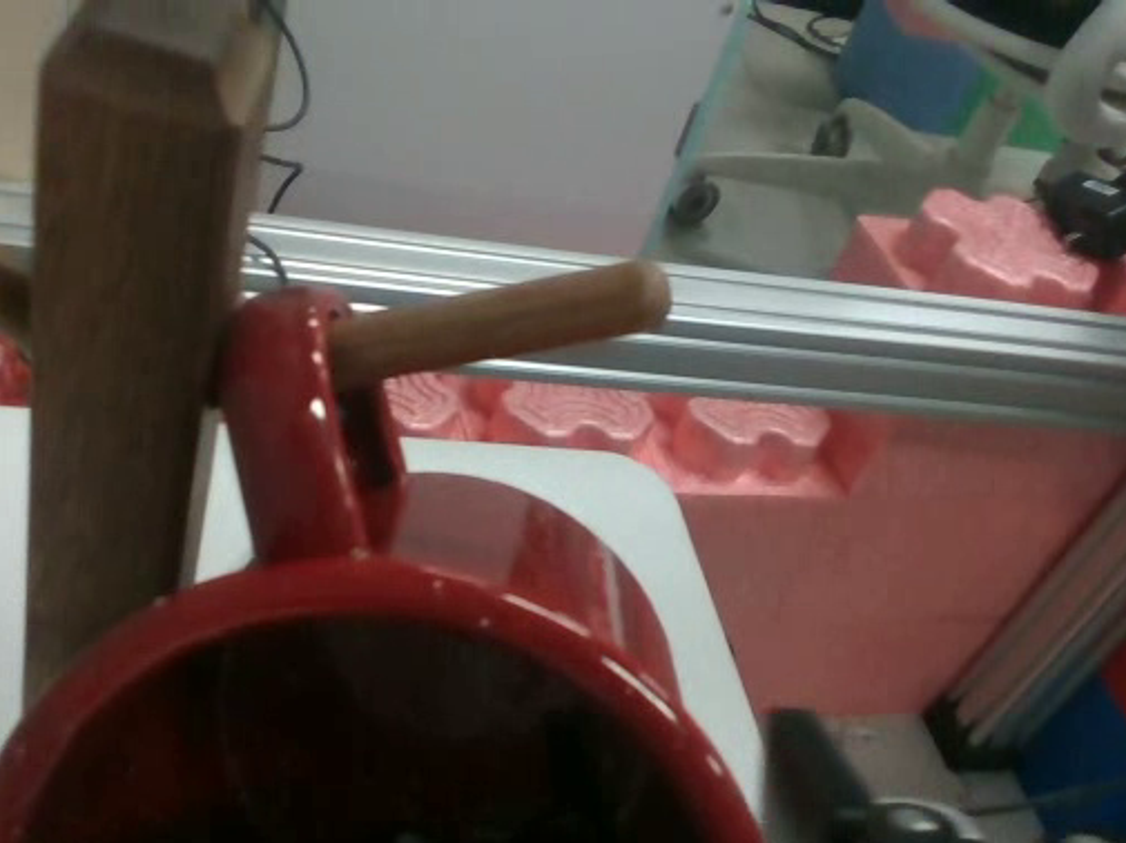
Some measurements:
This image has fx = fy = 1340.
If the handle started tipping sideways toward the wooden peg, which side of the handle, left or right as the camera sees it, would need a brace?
right
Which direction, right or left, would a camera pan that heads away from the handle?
right
